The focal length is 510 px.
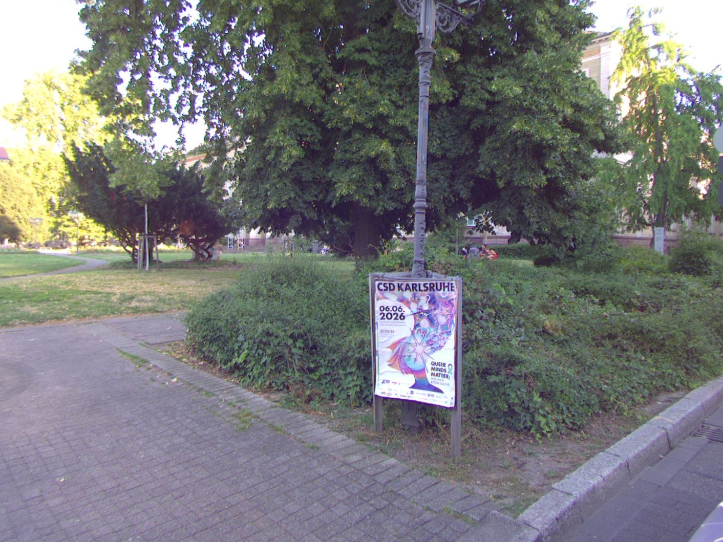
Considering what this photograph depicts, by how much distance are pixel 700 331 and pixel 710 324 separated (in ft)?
3.96

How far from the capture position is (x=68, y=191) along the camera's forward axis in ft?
66.8

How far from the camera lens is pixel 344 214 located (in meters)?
15.5

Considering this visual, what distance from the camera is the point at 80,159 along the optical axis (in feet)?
67.1

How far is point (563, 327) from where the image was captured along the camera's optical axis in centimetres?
639

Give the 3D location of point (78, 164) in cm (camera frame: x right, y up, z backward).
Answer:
(-1151, 415, -1977)

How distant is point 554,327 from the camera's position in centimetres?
625

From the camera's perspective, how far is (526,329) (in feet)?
19.0

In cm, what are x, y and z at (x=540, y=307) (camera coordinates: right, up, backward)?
(247, -49, -727)

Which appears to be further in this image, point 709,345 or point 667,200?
point 667,200

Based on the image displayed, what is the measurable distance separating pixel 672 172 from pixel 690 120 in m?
3.53

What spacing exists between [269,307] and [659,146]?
3987 centimetres

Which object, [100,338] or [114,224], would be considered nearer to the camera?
[100,338]

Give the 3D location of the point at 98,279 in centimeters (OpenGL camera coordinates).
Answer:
(-737, -23, -1381)

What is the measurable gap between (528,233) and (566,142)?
2.39 meters

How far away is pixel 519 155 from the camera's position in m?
10.2

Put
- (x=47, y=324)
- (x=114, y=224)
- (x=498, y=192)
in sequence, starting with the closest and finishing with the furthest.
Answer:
(x=47, y=324) < (x=498, y=192) < (x=114, y=224)

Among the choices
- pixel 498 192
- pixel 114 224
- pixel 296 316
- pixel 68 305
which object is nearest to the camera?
pixel 296 316

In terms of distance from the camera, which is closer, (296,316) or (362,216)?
(296,316)

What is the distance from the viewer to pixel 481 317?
575cm

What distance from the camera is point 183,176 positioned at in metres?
20.4

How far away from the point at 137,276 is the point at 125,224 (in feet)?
22.3

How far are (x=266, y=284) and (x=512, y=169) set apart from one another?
614 cm
